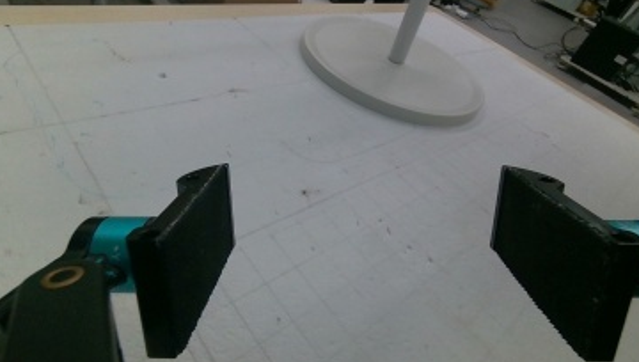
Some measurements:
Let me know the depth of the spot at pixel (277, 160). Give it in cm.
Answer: ~26.9 centimetres
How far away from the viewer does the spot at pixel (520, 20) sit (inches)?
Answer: ~127.7 inches
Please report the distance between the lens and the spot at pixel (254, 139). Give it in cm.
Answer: ~28.0 centimetres
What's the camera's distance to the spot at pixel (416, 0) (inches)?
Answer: ~14.8 inches
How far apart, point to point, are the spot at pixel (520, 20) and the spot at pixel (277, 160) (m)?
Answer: ~3.724 metres
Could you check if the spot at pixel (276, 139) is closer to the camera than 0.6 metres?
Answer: Yes
